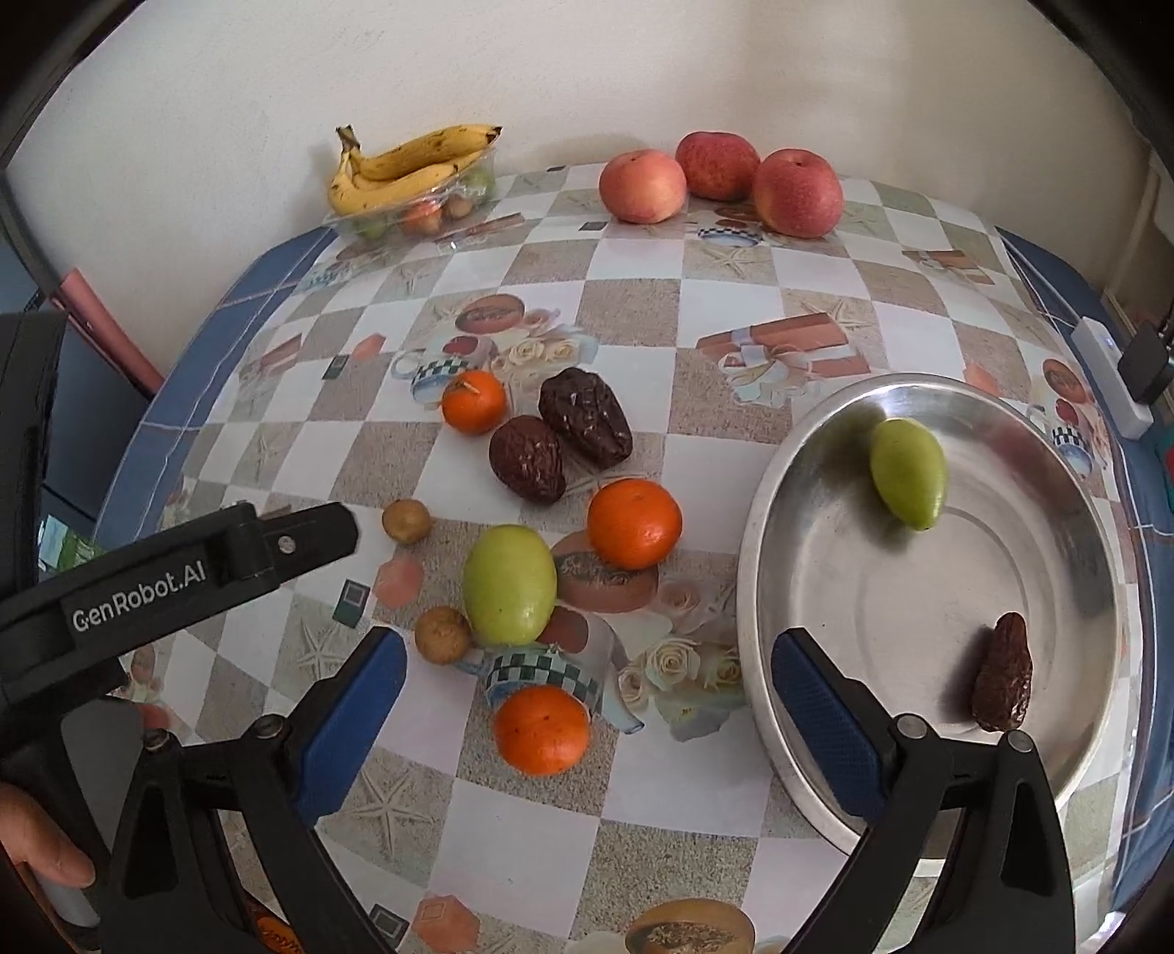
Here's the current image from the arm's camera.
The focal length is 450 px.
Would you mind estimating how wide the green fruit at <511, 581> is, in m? Best guess: 0.038 m.
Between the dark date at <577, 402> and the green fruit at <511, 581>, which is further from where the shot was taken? The dark date is farther.
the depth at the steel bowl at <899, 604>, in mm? Somewhere near 168 mm.
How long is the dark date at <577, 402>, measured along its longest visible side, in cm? Around 5.5 cm long.
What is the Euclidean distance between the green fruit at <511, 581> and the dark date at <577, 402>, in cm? Somewhere around 9.2 cm.
